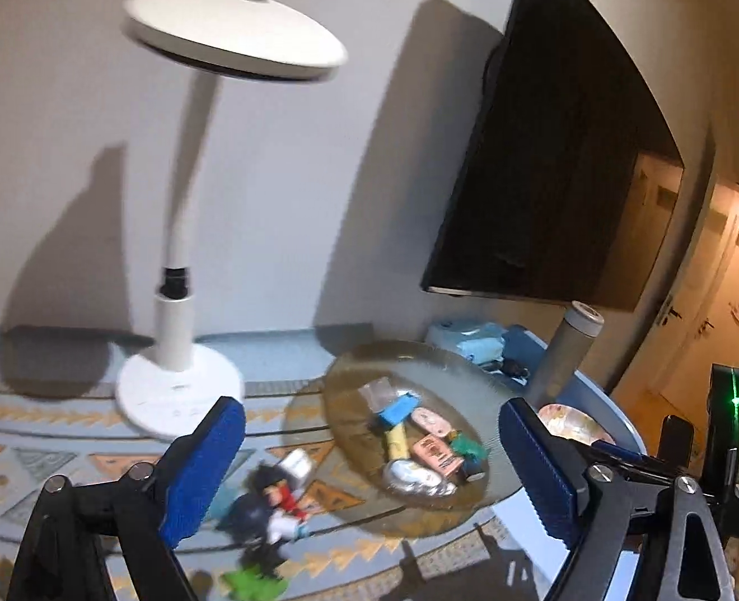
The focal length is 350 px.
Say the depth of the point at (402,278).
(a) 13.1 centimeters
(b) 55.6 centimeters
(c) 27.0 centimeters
b
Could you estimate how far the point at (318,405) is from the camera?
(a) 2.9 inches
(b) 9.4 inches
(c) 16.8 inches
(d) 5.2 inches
c
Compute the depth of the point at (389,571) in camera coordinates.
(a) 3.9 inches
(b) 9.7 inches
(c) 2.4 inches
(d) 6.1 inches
b
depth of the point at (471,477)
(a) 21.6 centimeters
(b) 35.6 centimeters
b
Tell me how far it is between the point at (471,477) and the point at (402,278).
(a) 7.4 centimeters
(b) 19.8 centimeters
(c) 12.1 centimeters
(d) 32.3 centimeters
d
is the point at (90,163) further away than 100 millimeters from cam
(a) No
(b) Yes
b
